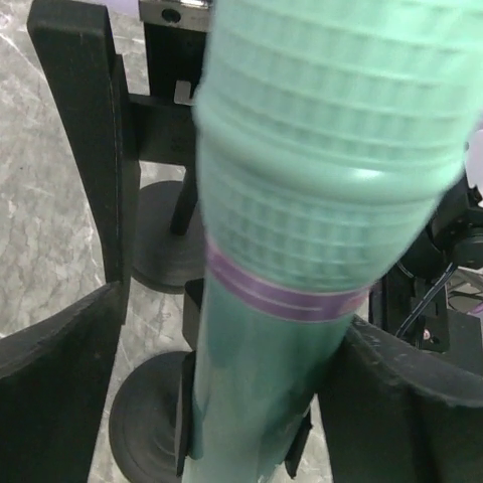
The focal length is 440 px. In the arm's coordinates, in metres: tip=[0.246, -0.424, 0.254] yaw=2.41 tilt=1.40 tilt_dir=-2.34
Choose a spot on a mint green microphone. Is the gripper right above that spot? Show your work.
Mint green microphone: at (347, 83)
Spot straight below the gripper: (160, 403)
Error right in the image ≈ -0.001 m
Error up in the image ≈ -0.012 m, after correcting for the viewing angle (in raw pixels, the point is above the landing spot)
Image right, in the arm's axes = (cos(yaw), sin(yaw)) = (cos(2.41), sin(2.41)) = (-0.744, 0.668)
Image up, in the arm's axes = (-sin(yaw), cos(yaw)) = (-0.668, -0.744)
Move = error right × image right + error up × image up = -0.001 × (-0.744, 0.668) + (-0.012) × (-0.668, -0.744) = (0.009, 0.008) m
New position = tip + move = (0.246, -0.424) + (0.009, 0.008) = (0.255, -0.416) m
Length of the move = √(0.009² + 0.008²) = 0.012 m
Lined up (within 0.02 m)? 0.012 < 0.02, so yes
